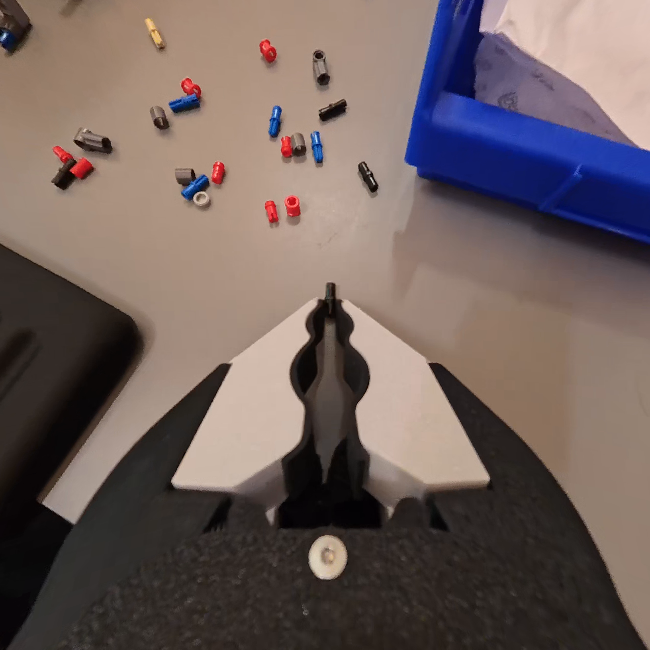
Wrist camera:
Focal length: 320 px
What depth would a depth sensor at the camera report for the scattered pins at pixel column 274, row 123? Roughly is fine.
around 7 in
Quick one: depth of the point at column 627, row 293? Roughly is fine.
around 6 in
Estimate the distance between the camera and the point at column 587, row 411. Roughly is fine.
around 6 in
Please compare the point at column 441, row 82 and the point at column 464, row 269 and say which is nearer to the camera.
the point at column 441, row 82
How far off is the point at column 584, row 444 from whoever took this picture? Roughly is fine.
around 5 in
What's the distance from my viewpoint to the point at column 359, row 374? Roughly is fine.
around 4 in
